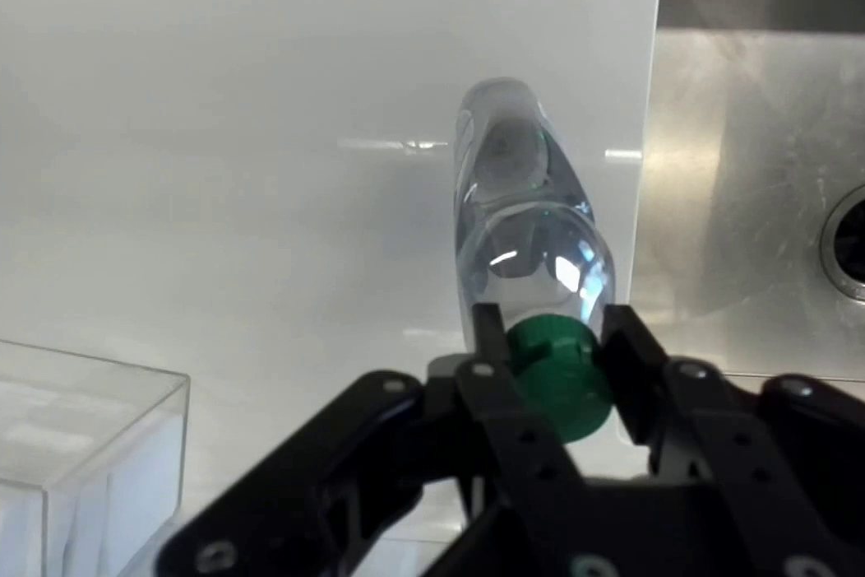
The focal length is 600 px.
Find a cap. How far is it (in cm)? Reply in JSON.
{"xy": [564, 399], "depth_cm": 15.7}
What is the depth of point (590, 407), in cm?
15.8
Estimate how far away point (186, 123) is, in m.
0.412
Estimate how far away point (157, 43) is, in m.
0.402
